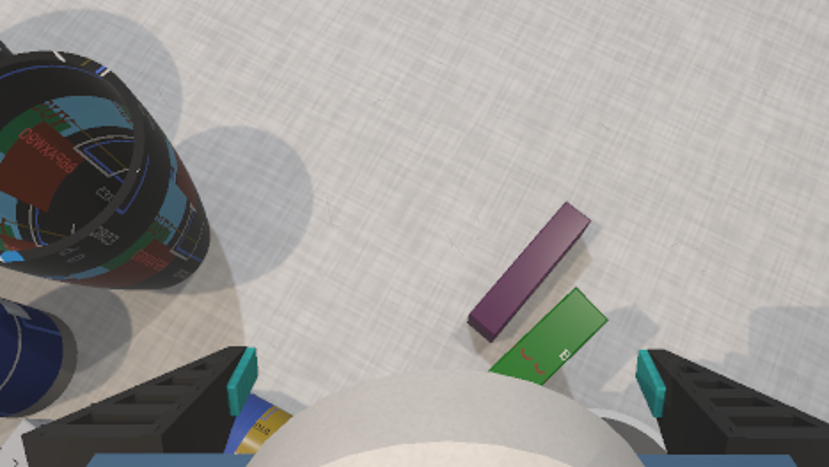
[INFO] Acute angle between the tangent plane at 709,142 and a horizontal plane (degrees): 0
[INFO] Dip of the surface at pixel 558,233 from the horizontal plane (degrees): 0
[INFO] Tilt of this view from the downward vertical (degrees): 16
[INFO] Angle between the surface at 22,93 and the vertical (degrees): 2
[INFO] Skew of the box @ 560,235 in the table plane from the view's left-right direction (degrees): 48
